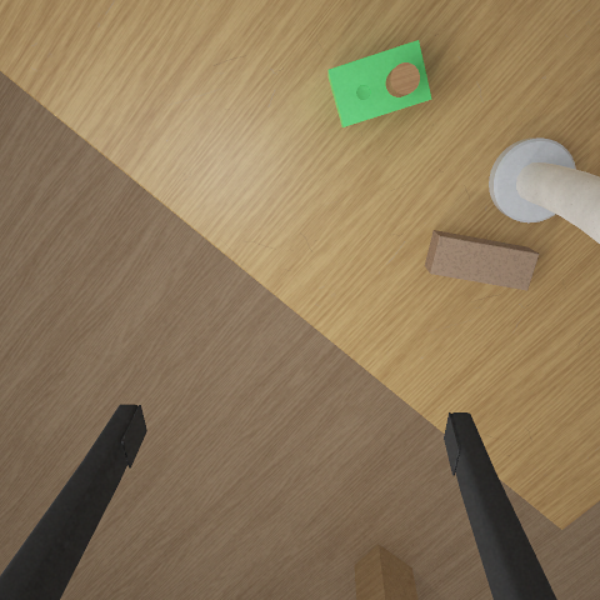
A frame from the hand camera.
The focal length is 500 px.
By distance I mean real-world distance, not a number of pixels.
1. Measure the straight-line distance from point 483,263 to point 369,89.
roughly 221 millimetres
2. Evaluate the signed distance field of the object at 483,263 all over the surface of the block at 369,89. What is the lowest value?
roughly 137 millimetres
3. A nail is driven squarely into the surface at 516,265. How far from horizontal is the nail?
roughly 90 deg
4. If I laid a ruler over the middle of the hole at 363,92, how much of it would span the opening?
roughly 13 millimetres
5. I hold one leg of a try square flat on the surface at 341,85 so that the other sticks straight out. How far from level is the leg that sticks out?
roughly 89 deg
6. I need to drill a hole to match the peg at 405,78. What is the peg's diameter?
roughly 25 millimetres
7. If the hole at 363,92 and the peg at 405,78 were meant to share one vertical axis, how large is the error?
roughly 34 millimetres
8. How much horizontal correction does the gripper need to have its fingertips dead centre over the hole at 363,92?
roughly 129 millimetres
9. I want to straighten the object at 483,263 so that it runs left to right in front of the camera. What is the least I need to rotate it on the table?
roughly 9 deg
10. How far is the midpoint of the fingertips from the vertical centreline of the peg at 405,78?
roughly 150 millimetres
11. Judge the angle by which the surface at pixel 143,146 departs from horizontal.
roughly 0 deg
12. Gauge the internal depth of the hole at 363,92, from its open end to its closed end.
roughly 5 millimetres
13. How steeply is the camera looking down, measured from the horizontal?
roughly 71 deg
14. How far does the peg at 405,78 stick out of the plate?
roughly 39 millimetres
